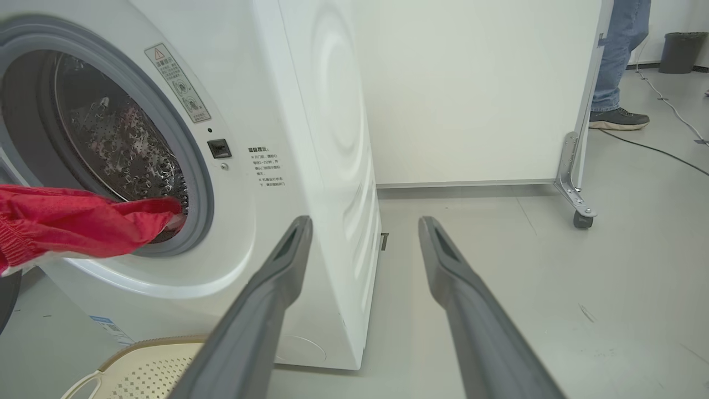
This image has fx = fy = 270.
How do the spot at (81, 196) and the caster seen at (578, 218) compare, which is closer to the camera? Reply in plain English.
The spot at (81, 196) is in front.
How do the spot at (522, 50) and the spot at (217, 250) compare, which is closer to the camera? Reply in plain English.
The spot at (217, 250) is in front.
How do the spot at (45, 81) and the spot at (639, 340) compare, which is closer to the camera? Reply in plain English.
The spot at (45, 81) is in front.
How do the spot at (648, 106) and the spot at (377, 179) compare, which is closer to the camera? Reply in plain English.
The spot at (377, 179) is in front.
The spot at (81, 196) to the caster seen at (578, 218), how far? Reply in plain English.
About 104.7cm.
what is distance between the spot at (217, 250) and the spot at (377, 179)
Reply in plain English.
approx 66.3cm
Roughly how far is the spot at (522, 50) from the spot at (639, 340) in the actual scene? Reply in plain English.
Roughly 70.9cm in a straight line.
